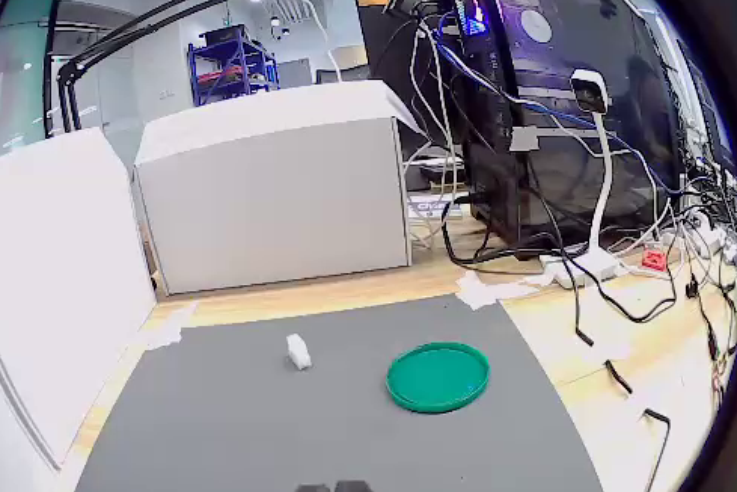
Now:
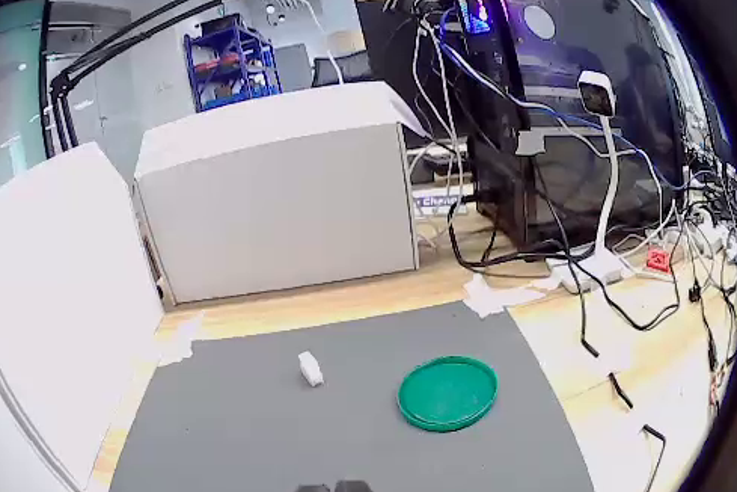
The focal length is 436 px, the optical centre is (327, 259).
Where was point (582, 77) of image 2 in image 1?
[575, 74]
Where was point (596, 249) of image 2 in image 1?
[589, 247]
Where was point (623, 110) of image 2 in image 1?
[618, 115]
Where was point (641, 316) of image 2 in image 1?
[637, 308]
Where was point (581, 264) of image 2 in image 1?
[575, 261]
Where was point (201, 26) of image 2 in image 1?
[205, 36]
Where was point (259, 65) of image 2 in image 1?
[262, 79]
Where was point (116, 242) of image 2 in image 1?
[113, 225]
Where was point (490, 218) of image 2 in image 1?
[484, 220]
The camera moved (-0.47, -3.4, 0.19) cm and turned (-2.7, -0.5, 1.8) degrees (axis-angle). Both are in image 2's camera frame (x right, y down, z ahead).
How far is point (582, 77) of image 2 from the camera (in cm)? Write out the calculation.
In image 1: (575, 74)
Lens distortion: too large to triangulate
Depth ≈ 35.2 cm
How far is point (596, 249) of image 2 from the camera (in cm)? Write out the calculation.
In image 1: (589, 247)
Lens distortion: too large to triangulate
Depth ≈ 43.0 cm
